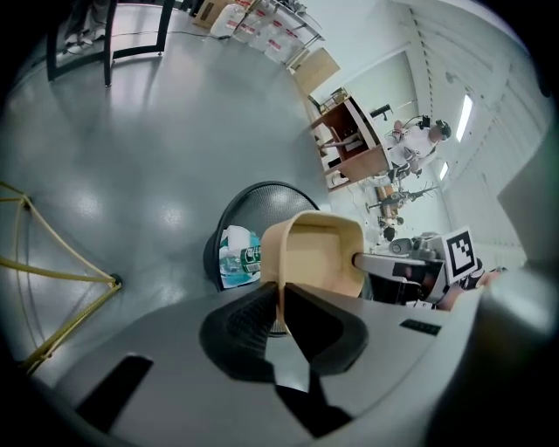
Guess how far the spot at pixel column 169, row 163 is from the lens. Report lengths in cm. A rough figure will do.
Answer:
About 31cm
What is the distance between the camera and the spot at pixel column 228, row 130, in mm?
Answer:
About 474mm
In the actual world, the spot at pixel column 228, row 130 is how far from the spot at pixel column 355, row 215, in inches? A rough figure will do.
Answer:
About 87in
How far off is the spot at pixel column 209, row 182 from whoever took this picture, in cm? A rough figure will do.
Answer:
About 39cm
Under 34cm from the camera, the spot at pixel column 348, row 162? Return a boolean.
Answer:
False
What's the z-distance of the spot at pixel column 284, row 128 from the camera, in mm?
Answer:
About 748mm
